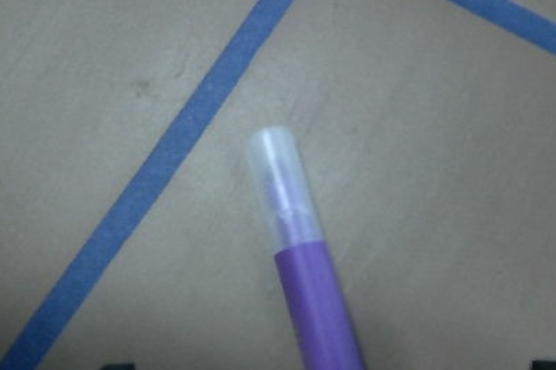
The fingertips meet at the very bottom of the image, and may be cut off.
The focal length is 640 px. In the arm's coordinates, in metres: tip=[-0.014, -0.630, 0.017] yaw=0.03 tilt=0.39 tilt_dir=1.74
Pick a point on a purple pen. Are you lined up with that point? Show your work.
Purple pen: pixel (331, 354)
Where the gripper would land: (336, 365)
Offset right in the picture ≈ -0.001 m
Offset up in the picture ≈ 0.003 m
Picture right, in the arm's axes = (cos(yaw), sin(yaw)) = (cos(0.03), sin(0.03)) = (1.000, 0.030)
Picture up, in the arm's axes = (-sin(yaw), cos(yaw)) = (-0.030, 1.000)
Move = offset right × picture right + offset up × picture up = -0.001 × (1.000, 0.030) + 0.003 × (-0.030, 1.000) = (-0.001, 0.003) m
Target = tip + move = (-0.014, -0.630) + (-0.001, 0.003) = (-0.015, -0.627) m
Length of the move = √((-0.001)² + 0.003²) = 0.003 m
Lined up (within 0.02 m)? 0.003 < 0.02, so yes
